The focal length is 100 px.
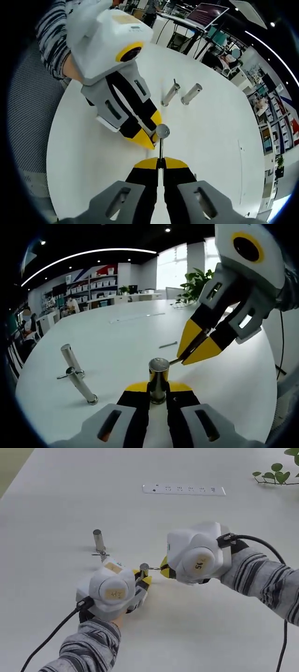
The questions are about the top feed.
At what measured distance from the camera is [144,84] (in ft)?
0.462

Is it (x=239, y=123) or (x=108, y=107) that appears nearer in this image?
(x=108, y=107)

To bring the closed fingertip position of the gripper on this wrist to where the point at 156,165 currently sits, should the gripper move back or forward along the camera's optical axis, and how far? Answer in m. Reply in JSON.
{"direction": "back", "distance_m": 0.038}

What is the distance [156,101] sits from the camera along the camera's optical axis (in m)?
0.228

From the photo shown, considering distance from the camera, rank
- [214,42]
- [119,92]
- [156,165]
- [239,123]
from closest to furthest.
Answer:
[156,165], [119,92], [239,123], [214,42]

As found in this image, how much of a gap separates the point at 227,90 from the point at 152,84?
0.456m

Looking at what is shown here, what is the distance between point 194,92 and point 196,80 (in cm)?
16.6

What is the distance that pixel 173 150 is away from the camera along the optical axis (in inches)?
7.29

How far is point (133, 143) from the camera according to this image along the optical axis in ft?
0.544

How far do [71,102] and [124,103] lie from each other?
4.85 inches

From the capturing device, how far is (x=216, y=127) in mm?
262

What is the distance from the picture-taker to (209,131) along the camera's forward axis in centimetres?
24.3

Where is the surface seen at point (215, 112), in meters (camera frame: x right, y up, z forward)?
(0.203, 0.007, 0.296)

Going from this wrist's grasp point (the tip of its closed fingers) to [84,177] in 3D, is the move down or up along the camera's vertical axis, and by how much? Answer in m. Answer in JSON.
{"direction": "down", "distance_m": 0.043}

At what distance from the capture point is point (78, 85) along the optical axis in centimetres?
17.5

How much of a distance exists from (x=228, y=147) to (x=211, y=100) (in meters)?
0.177

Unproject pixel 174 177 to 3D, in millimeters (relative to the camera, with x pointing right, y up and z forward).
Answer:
(15, -52, 68)

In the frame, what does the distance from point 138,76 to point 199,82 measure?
0.297 meters

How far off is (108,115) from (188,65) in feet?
1.353

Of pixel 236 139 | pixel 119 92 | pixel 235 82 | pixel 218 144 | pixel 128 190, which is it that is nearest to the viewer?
pixel 128 190

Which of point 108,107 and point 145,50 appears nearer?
point 108,107

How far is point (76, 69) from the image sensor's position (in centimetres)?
6.3

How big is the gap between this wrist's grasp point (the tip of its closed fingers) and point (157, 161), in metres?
0.029

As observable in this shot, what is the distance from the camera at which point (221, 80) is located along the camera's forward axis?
0.480 meters

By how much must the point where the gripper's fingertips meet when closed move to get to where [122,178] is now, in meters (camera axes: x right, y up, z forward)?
(-0.060, -0.044, 0.005)

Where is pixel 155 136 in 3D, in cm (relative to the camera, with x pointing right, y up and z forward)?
(-0.1, -2.9, 12.7)

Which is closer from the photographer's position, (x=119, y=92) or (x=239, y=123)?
(x=119, y=92)
